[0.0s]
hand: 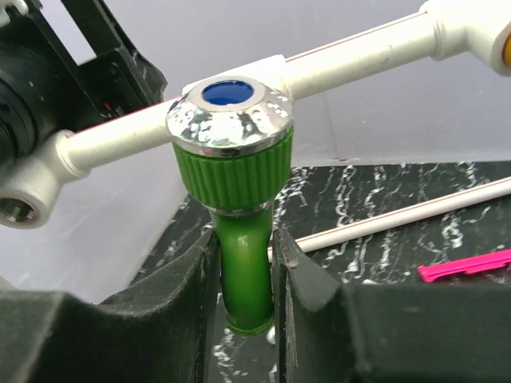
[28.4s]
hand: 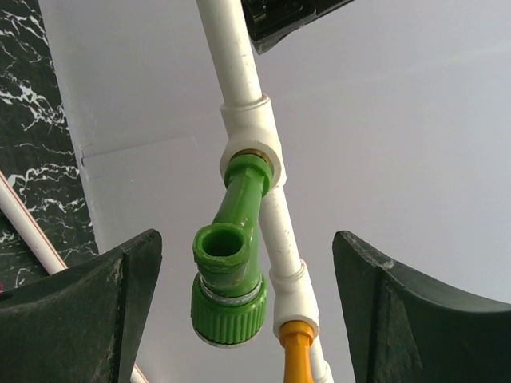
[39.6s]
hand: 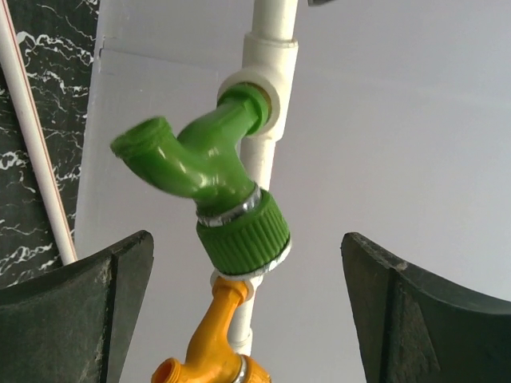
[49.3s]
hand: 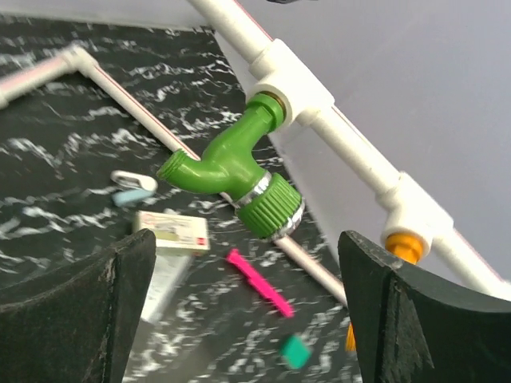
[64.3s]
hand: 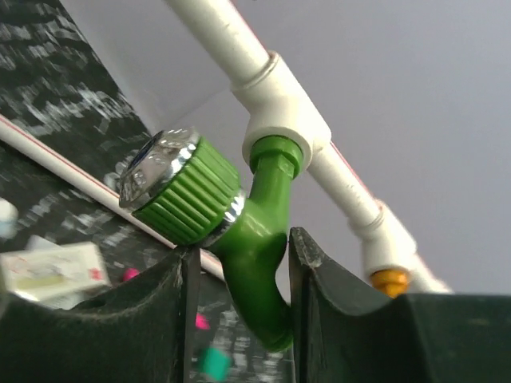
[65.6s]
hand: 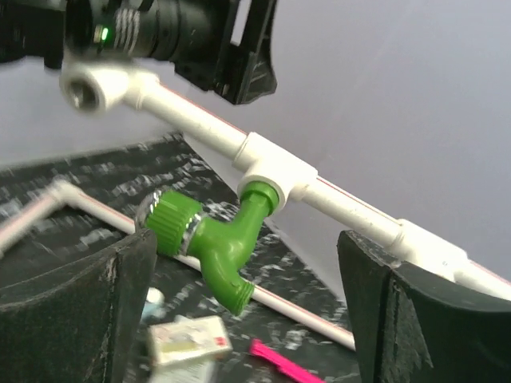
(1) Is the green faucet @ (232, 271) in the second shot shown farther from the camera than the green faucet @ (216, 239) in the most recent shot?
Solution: no
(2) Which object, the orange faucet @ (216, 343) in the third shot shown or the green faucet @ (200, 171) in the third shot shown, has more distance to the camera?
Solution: the orange faucet
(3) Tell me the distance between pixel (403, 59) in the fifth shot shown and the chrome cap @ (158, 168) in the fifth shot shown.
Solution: approximately 21.8 in
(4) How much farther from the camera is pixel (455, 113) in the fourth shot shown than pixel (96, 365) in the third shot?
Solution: 18.5 in
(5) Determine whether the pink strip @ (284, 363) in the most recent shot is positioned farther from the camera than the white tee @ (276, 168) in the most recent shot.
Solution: yes
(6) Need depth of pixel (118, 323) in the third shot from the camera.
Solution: approximately 4.4 in
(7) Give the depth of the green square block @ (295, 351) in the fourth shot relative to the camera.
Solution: approximately 23.2 in
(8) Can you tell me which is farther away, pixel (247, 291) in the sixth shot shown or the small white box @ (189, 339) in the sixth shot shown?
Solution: the small white box @ (189, 339) in the sixth shot shown
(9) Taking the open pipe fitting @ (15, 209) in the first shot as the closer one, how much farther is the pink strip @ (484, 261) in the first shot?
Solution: approximately 9.6 in
